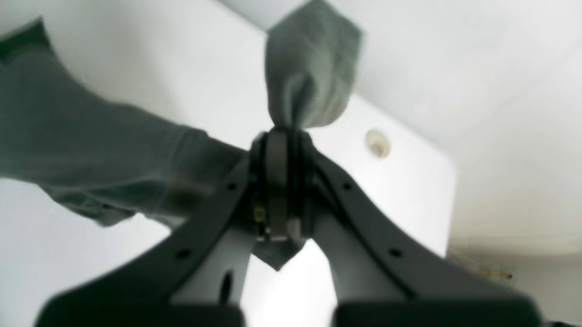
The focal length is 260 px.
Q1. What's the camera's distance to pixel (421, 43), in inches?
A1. ~17.3 inches.

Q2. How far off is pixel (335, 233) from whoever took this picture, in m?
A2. ~0.079 metres.

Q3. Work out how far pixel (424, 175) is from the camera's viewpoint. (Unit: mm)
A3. ~572 millimetres.

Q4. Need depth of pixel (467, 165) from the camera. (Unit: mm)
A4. ~657 millimetres.

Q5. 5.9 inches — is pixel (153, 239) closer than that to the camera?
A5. No.

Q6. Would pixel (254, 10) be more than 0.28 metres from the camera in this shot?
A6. Yes.

